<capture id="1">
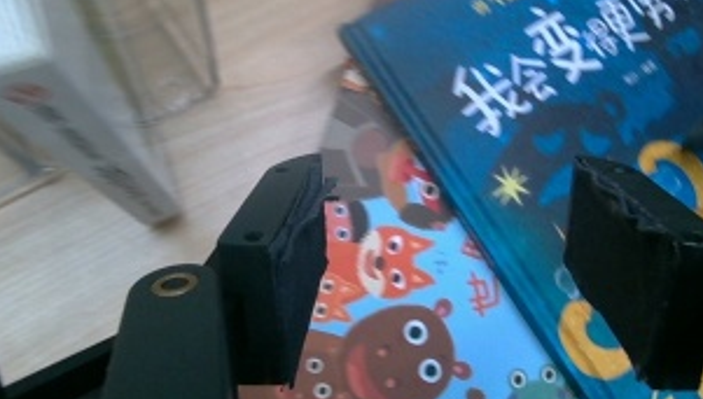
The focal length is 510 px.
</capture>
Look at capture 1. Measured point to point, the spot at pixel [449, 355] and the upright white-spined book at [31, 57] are 171 mm apart.
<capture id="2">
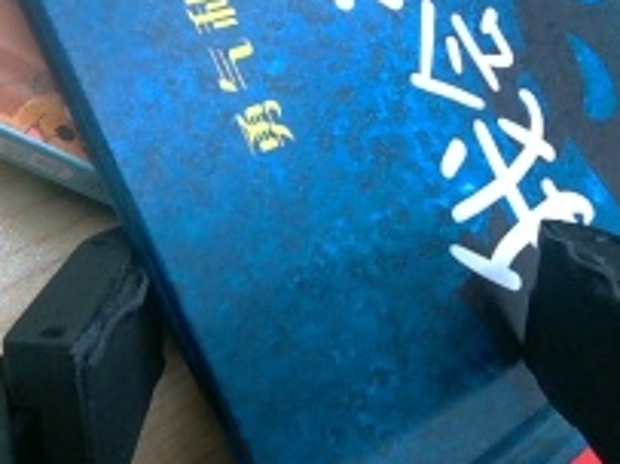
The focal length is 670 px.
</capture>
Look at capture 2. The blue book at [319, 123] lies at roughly 87 mm from the camera.
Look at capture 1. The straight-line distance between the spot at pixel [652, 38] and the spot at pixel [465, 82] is 111 mm.
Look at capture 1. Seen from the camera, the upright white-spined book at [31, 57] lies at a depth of 94 mm.
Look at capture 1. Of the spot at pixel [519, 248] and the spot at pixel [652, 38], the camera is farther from the spot at pixel [652, 38].
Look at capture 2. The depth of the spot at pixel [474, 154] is 99 mm.
